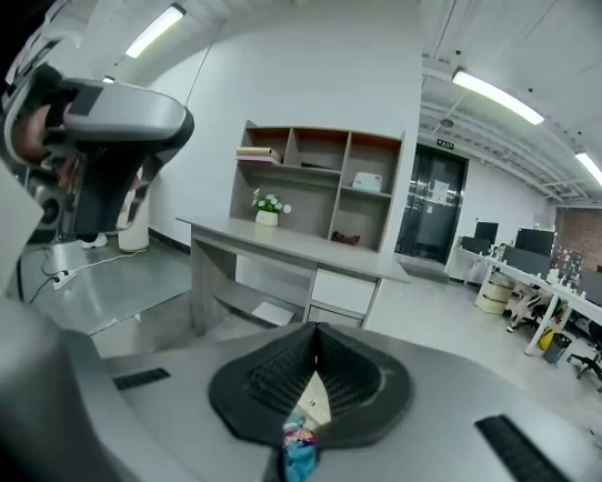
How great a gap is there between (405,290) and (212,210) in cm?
260.4

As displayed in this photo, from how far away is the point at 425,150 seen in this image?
265.8 cm

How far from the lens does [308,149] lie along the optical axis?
89.7 cm

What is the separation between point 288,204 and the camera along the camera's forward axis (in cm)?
98.3

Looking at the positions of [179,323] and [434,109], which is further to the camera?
[434,109]

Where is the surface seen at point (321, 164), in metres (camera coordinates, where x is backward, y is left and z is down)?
(-0.886, -0.109, -0.427)

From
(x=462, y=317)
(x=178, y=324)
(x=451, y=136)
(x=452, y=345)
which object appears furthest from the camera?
(x=451, y=136)

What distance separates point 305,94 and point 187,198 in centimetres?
123.7

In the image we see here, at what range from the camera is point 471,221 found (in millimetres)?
2376

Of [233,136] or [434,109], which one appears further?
[434,109]

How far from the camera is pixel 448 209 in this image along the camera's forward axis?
266.9 cm

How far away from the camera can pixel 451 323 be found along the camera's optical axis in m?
1.332

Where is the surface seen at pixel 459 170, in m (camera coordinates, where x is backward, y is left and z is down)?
(-2.448, -3.234, -1.492)

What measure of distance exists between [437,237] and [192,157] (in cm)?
411.9

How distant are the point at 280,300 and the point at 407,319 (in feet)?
4.645

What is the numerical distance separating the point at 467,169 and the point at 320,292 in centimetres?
407.0

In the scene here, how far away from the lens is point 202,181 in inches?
48.34

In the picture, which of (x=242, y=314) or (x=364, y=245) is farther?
(x=242, y=314)

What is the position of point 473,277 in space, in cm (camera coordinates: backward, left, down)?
(-242.1, -357.5, 76.5)

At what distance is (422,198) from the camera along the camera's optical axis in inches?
112.07

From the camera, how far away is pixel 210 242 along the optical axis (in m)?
0.693

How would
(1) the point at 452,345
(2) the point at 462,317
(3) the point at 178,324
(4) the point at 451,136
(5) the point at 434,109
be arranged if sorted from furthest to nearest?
(4) the point at 451,136 > (5) the point at 434,109 > (2) the point at 462,317 > (1) the point at 452,345 > (3) the point at 178,324

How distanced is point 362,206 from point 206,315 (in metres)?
1.112
